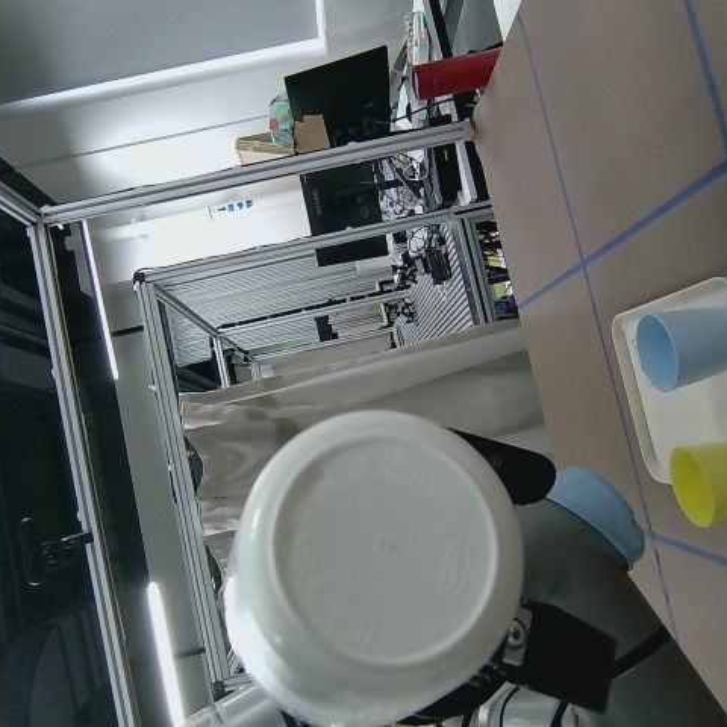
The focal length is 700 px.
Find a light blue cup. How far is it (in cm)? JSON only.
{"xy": [686, 347], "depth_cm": 63.2}
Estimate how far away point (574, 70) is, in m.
0.913
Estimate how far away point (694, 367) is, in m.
0.635
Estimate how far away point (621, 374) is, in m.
0.978
